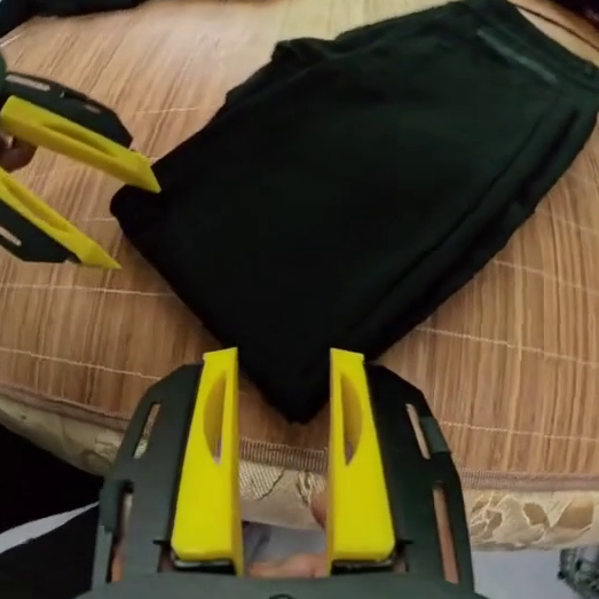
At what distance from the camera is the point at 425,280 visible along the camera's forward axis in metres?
0.23

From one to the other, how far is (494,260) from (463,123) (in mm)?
140

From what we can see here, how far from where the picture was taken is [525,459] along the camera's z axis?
0.20 m

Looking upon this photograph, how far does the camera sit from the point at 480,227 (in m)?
0.24

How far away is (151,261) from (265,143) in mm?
138

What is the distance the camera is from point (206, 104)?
308 mm

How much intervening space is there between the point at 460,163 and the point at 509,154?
0.06 meters

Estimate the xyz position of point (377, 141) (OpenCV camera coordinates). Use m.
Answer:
(0.066, -0.138, 0.260)

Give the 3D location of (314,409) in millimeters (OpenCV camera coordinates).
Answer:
(11, 77, 216)

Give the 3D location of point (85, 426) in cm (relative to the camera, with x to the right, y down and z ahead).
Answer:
(-19.3, 10.5, 22.9)

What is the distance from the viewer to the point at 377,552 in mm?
52

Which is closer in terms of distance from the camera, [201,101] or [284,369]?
[284,369]

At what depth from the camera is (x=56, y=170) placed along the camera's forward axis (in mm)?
306

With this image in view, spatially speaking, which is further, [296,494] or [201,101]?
[201,101]

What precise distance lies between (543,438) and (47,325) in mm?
468

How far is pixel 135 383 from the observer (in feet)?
0.78

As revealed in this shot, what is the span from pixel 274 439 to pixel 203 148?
254mm

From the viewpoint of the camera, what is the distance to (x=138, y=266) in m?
0.27

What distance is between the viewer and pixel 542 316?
0.24 metres

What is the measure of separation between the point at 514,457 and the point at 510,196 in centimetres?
22.2
